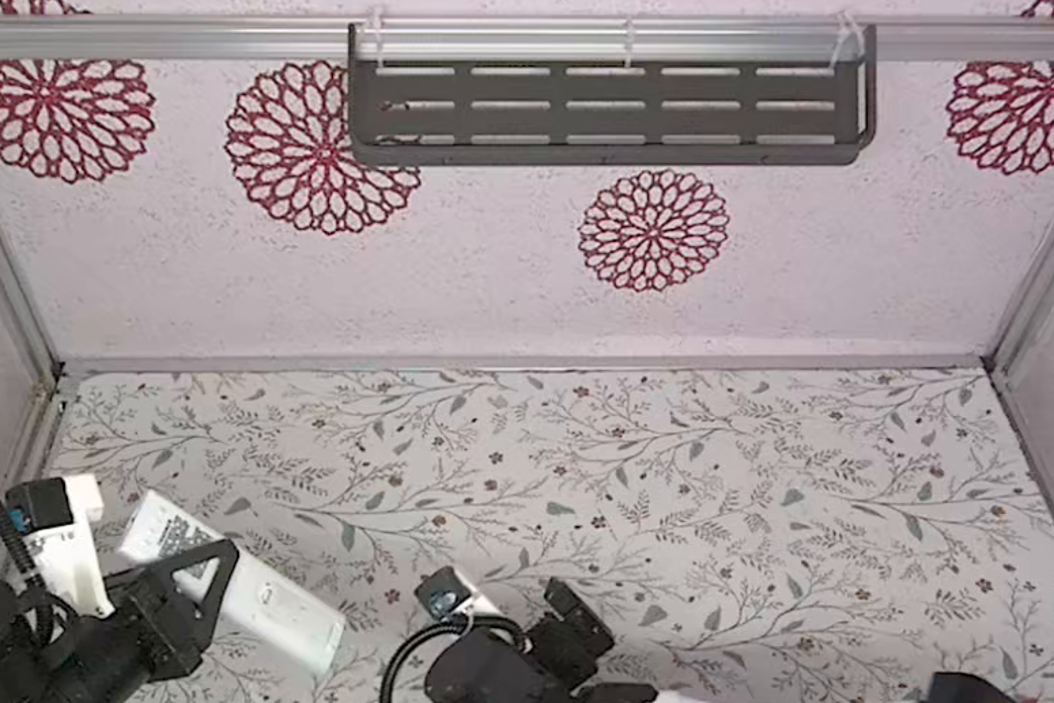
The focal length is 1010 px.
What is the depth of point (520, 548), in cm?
107.0
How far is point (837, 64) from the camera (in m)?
0.955
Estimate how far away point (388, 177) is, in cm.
108.8
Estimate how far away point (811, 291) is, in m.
1.222
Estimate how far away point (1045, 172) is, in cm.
108.8
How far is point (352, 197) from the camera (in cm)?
110.6
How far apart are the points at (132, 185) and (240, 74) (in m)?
0.185
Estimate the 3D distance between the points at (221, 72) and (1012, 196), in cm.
85.0
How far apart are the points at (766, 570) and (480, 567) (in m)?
0.297
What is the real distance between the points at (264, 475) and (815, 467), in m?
0.619
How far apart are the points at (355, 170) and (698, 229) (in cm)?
38.9
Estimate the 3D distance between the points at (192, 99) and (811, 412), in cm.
76.7
